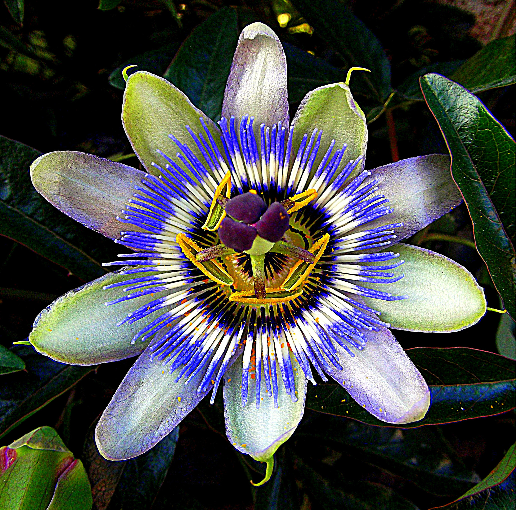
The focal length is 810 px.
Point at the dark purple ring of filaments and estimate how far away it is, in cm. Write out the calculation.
Position in the image: (209, 307)
Edge pixels: (105, 287), (401, 225)
Size in the image = √((401 - 105)² + (287 - 225)²) = 302 px
Actual size ≈ 5.8 cm
Depth = focal length × actual size / size in the image = 810 × 5.8 / 302 = 15.6 cm
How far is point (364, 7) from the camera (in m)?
0.197
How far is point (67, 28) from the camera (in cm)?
18.6
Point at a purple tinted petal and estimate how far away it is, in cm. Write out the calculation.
Position in the image: (145, 408)
Edge pixels: (99, 450), (240, 349)
Size in the image = √((240 - 99)² + (450 - 349)²) = 173 px
Actual size ≈ 3.1 cm
Depth = focal length × actual size / size in the image = 810 × 3.1 / 173 = 14.5 cm
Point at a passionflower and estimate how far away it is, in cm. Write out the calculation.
Position in the image: (252, 258)
Edge pixels: (35, 320), (463, 267)
Size in the image = √((463 - 35)² + (320 - 267)²) = 431 px
Actual size ≈ 8.0 cm
Depth = focal length × actual size / size in the image = 810 × 8.0 / 431 = 15.0 cm
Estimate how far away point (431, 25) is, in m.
0.201
